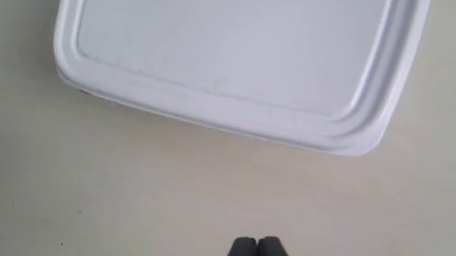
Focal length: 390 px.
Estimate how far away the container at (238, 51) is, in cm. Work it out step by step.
True span ≈ 18.6 cm
Edge pixels: (57, 67), (410, 67)
Span in pixels = 410 − 57 = 353 px
Distance from the camera = focal length × true span ÷ span in pixels = 390 × 18.6 ÷ 353 = 20.5 cm
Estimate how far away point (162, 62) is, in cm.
21.7
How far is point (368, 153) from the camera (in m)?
0.236
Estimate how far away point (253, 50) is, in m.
0.205
